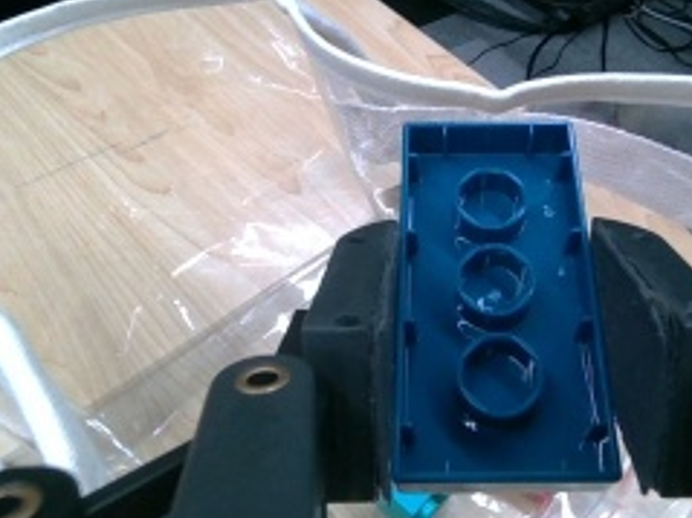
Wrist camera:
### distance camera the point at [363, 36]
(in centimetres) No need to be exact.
50 centimetres.

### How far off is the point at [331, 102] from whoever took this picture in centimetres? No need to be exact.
23 centimetres.

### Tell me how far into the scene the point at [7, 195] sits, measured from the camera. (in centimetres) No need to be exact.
39 centimetres.

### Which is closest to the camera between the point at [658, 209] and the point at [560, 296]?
The point at [560, 296].

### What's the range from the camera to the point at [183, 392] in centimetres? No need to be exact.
32 centimetres.

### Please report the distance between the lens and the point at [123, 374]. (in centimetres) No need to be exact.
33 centimetres.

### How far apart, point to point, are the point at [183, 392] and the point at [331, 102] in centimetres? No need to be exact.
17 centimetres.

